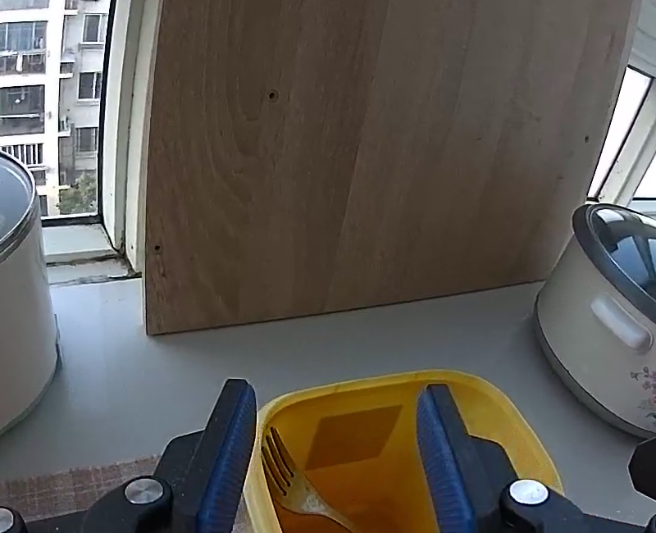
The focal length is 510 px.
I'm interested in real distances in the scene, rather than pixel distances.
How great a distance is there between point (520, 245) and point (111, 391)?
0.482 meters

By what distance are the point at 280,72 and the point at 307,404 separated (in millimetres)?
239

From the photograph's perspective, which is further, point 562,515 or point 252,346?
point 252,346

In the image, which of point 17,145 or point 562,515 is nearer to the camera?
point 562,515

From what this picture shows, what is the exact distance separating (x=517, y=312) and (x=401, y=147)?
27.0cm

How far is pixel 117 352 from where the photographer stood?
386mm

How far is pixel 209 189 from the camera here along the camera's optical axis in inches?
14.62

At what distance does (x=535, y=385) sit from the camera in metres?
0.477

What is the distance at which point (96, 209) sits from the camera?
0.467 meters

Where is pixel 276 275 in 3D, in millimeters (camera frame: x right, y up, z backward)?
(-45, -8, -441)

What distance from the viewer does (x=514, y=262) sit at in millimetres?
602

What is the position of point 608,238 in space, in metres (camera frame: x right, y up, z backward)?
(0.285, 0.029, -0.458)

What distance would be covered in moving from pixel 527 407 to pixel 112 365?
0.378m

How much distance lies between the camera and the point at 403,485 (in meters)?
0.308

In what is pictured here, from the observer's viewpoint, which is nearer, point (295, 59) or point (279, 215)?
point (295, 59)

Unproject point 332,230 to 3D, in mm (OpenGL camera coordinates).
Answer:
(4, 31, -444)

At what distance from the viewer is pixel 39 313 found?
29.8 centimetres

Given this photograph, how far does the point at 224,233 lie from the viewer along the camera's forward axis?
39.5 centimetres

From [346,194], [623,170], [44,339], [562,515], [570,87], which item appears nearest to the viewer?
[562,515]

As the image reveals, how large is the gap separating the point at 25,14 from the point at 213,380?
347mm

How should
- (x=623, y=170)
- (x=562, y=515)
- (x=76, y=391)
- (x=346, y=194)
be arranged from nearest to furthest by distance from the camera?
1. (x=562, y=515)
2. (x=76, y=391)
3. (x=346, y=194)
4. (x=623, y=170)

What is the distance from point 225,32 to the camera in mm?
316

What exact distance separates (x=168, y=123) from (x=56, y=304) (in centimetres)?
20.1
